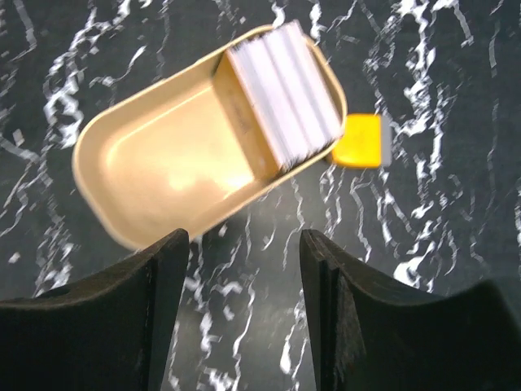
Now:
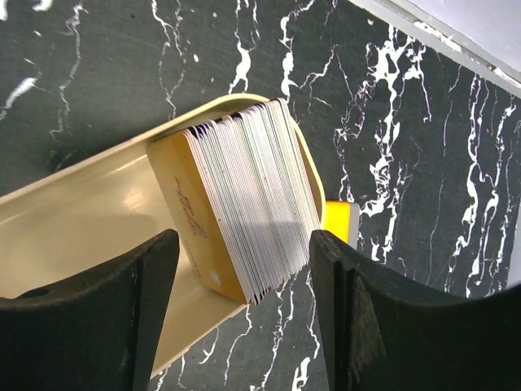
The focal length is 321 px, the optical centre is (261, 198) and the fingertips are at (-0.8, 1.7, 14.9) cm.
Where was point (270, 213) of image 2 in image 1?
[293, 101]
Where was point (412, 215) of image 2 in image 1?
[461, 134]
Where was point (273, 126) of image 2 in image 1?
[290, 41]
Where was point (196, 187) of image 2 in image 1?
[238, 88]
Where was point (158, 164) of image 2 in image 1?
[218, 89]
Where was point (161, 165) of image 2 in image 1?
[220, 88]
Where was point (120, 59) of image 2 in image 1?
[193, 28]
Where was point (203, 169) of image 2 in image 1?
[239, 72]
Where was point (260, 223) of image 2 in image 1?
[285, 107]
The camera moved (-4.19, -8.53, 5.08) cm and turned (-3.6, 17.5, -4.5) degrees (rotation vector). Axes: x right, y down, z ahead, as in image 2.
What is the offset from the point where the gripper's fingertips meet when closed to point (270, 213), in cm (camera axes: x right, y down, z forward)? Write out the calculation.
In image 1: (293, 101)
Lens distortion: small
With the camera's turn undone = (293, 101) rotated by (3.6, -17.5, 4.5) degrees = (202, 76)
Disparity in y = 76 − 213 = -137 px
Pixels from centre = 76 − 198 = -122 px
Depth = (focal length × move down − pixels from centre × move ahead) ÷ disparity = (321 × (-8.53) − (-122) × 5.08) ÷ (-137) = (-2738.13 − (-619.76)) ÷ (-137) = -2118.37 ÷ (-137) = 15.5 cm
Right of the camera = (x − centre x) × depth ÷ focal length = (270 − 261) × 15.5 ÷ 321 = 0.4 cm
Down from the camera = (y − centre y) × depth ÷ focal length = (213 − 198) × 15.5 ÷ 321 = 0.7 cm
Offset = (right, down, depth) − fingertips = (0.4, 0.7, 15.5) − (-0.8, 1.7, 14.9) = (1.2, -1.0, 0.6) cm
Would the fingertips close on that exact spot? maybe
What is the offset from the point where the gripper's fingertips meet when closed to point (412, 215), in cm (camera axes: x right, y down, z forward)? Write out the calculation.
In image 1: (461, 134)
Lens distortion: small
With the camera's turn undone = (461, 134) rotated by (3.6, -17.5, 4.5) degrees = (350, 133)
Disparity in y = 133 − 215 = -82 px
Pixels from centre = 133 − 198 = -65 px
Depth = (focal length × move down − pixels from centre × move ahead) ÷ disparity = (321 × (-8.53) − (-65) × 5.08) ÷ (-82) = (-2738.13 − (-330.2)) ÷ (-82) = -2407.93 ÷ (-82) = 29.4 cm
Right of the camera ≈ 14.0 cm
Down from the camera ≈ 1.6 cm
Offset = (right, down, depth) − fingertips = (14.0, 1.6, 29.4) − (-0.8, 1.7, 14.9) = (14.8, -0.1, 14.5) cm
Would the fingertips close on that exact spot? no
